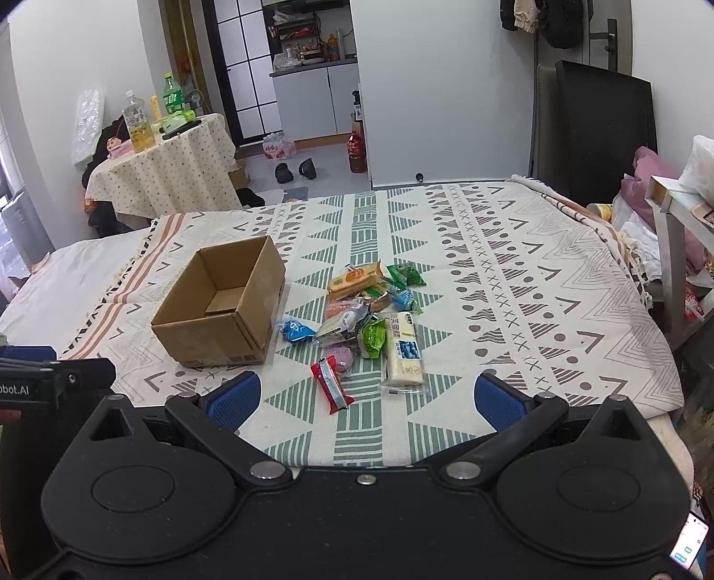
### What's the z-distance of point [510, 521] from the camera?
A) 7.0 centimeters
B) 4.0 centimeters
B

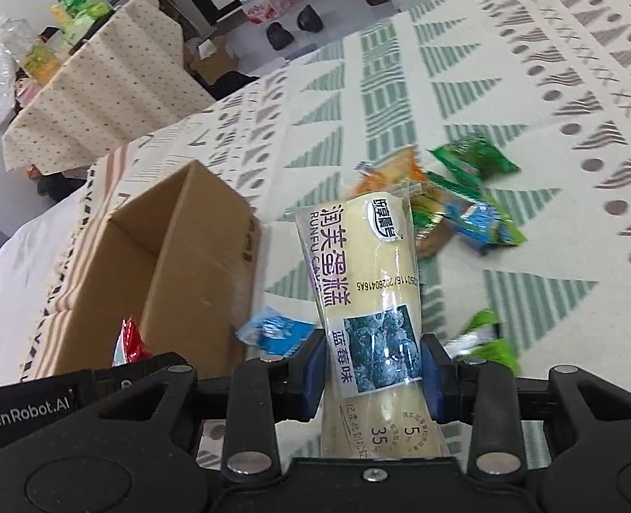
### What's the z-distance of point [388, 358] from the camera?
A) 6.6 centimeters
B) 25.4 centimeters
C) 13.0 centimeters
C

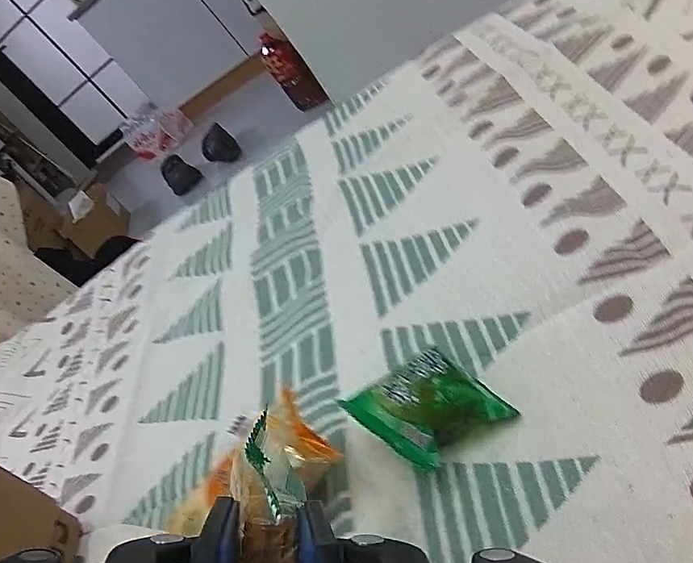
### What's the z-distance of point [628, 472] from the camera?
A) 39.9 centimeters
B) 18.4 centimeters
B

